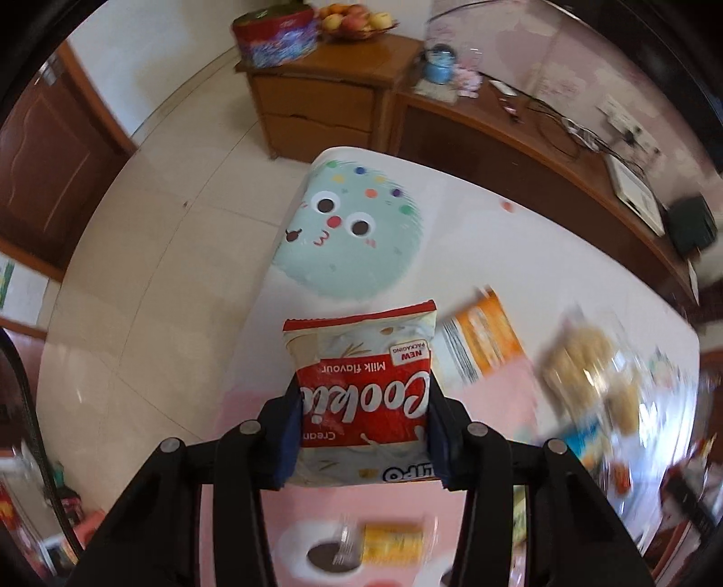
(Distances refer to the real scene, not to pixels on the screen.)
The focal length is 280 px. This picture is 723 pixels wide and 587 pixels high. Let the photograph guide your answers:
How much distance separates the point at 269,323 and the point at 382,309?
7.4 cm

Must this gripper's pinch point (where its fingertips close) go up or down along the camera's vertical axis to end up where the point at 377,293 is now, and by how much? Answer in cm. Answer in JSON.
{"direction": "up", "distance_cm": 4.3}

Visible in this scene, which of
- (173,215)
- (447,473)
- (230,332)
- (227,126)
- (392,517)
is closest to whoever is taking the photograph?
(447,473)

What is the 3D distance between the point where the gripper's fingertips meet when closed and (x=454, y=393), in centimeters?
7.5

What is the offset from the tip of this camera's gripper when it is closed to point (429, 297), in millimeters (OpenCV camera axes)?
(47, -40, 52)

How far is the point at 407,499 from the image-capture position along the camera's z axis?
0.489ft

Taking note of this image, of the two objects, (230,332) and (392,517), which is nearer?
(392,517)

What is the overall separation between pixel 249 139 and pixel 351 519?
1346mm

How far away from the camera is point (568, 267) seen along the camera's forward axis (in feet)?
0.631

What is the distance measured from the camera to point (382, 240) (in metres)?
0.191

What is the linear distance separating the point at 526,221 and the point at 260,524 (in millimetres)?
258

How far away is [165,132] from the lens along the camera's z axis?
106.9 cm

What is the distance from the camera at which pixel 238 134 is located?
40.67 inches

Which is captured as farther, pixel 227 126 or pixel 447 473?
pixel 227 126

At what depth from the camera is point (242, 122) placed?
1.056 metres

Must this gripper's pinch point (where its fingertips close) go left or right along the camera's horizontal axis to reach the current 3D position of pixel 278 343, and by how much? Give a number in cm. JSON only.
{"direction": "left", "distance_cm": 5.2}

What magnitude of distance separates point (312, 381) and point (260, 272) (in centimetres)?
84.0

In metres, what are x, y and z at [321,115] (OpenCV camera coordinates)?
(-0.116, -0.582, 0.700)

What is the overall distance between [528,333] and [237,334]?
826mm

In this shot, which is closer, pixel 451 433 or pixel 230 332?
pixel 451 433

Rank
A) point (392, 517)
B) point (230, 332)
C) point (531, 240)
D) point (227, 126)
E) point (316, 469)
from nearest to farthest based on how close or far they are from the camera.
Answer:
point (316, 469), point (392, 517), point (531, 240), point (230, 332), point (227, 126)

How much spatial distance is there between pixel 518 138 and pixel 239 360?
90.3 cm

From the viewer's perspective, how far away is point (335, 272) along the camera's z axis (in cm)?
18.5

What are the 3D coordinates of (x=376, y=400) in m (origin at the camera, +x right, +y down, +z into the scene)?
(0.006, 0.033, 0.093)

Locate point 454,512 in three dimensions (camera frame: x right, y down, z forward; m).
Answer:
(0.066, 0.144, 0.146)

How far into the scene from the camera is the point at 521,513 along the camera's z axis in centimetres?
11.1

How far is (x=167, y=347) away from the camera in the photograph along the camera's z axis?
0.799 metres
